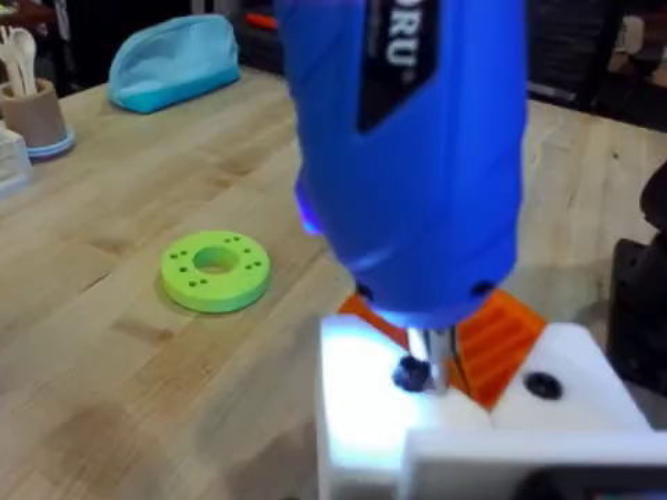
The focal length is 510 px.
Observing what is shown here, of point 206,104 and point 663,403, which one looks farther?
point 206,104

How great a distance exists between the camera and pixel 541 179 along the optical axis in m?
0.647

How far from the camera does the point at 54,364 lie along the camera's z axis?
0.330m

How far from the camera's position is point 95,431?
297 mm

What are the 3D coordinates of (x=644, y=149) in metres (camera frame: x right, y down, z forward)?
(0.445, -0.145, 0.765)

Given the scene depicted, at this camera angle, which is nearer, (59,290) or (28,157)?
(59,290)

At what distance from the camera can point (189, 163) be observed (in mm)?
570

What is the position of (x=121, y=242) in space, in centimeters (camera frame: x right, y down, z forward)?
(-19.0, -0.7, 44.1)

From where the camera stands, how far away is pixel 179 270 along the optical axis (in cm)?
39.6

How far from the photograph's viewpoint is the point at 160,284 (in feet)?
1.331

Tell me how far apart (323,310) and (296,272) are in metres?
0.049

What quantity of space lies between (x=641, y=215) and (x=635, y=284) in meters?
0.208

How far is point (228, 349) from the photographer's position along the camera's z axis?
0.363 m

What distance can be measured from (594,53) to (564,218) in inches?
47.39

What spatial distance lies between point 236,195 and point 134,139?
0.570 feet

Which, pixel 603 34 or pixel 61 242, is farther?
pixel 603 34

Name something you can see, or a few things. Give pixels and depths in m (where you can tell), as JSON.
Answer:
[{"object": "blue pouch", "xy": [175, 63], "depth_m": 0.679}, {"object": "screw", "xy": [414, 374]}, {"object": "lime-green disc", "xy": [214, 268], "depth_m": 0.425}, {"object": "tan pen cup", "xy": [31, 113], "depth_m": 0.505}]

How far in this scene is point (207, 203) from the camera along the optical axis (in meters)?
0.509
